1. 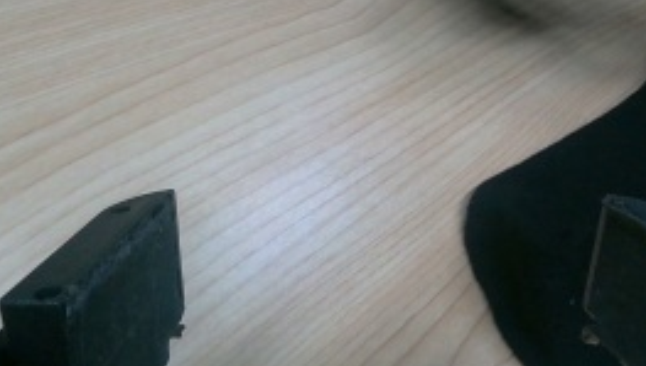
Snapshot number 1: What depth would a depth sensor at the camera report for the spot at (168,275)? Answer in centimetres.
About 9.1 centimeters.

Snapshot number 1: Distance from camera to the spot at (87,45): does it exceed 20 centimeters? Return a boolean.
false

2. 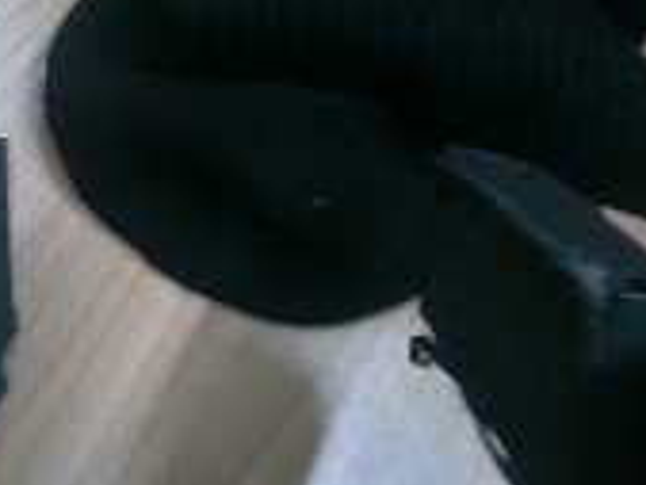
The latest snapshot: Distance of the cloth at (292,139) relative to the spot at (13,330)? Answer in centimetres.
roughly 5.2 centimeters

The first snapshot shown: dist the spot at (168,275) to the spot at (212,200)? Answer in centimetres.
About 5.5 centimeters, straight-line.

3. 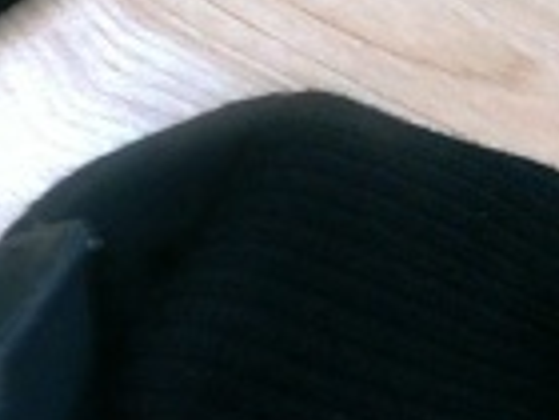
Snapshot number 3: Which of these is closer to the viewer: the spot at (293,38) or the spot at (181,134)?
The spot at (181,134).

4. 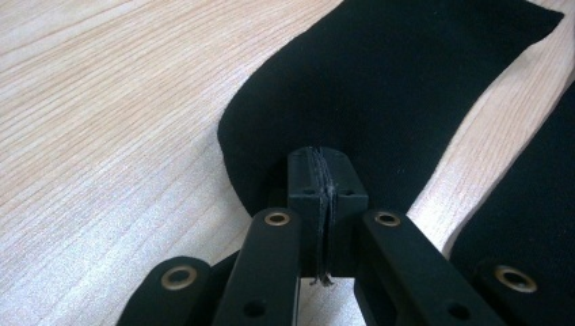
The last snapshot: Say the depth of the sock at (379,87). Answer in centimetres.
I'd say 12.5 centimeters.

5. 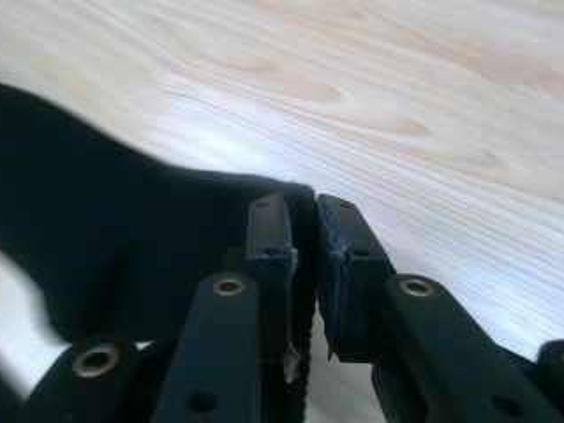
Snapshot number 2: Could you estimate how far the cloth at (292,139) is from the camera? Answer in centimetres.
12.8 centimeters.

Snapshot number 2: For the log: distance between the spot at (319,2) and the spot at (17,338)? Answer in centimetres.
Approximately 6.8 centimeters.

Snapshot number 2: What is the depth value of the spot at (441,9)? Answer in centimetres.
Roughly 13.3 centimeters.

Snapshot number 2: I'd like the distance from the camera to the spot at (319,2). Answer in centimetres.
Roughly 12.8 centimeters from the viewpoint.

